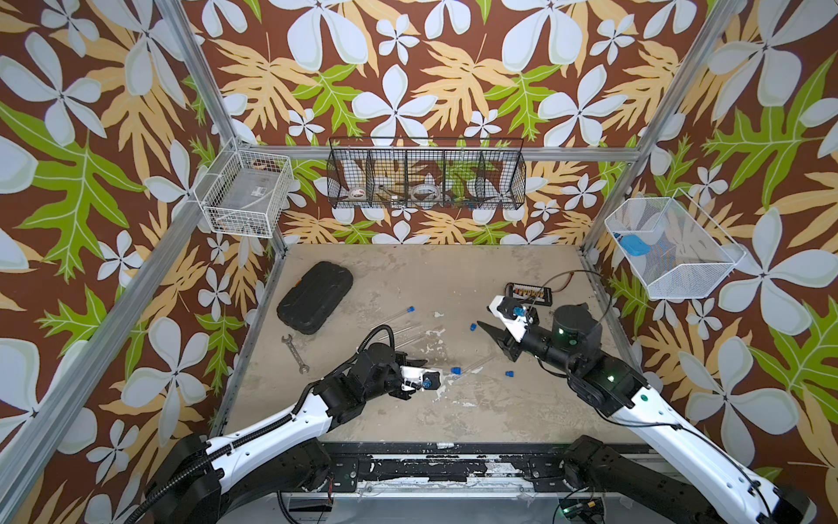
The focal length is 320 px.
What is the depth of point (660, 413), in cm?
46.4
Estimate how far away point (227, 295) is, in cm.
92.8
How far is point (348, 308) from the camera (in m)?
1.06
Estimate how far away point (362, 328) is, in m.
1.01
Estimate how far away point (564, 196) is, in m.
1.10
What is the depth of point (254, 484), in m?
0.52
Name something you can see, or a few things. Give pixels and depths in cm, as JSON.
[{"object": "blue item in basket", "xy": [636, 246], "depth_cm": 86.8}, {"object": "metal wrench", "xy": [303, 369], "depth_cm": 92.0}, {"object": "black wire basket", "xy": [458, 174], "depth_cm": 99.8}, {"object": "black base rail", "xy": [515, 467], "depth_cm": 76.8}, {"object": "white mesh basket", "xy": [655, 235], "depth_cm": 89.9}, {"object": "clear plastic box", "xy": [252, 190], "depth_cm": 87.5}]
